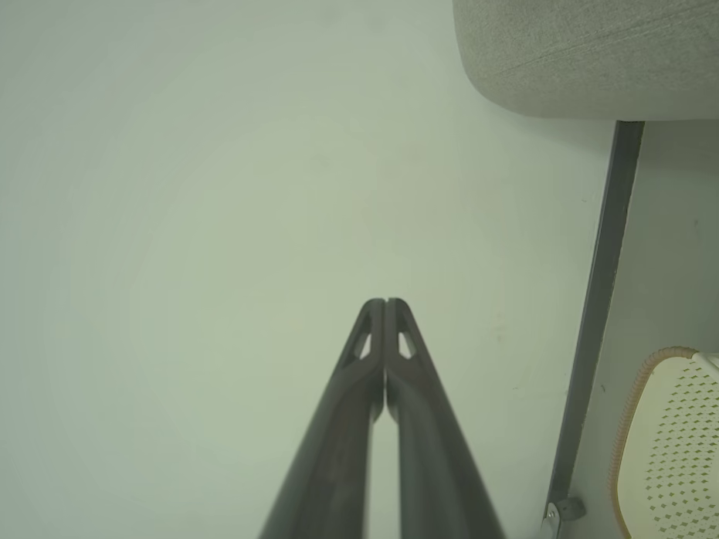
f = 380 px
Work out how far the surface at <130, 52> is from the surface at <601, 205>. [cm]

68.3 cm.

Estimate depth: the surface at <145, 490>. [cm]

72.8 cm.

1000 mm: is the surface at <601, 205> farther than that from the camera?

No.

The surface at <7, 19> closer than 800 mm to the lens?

Yes.

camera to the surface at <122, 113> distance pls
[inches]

19.7 in.

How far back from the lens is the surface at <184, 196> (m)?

0.546 m.

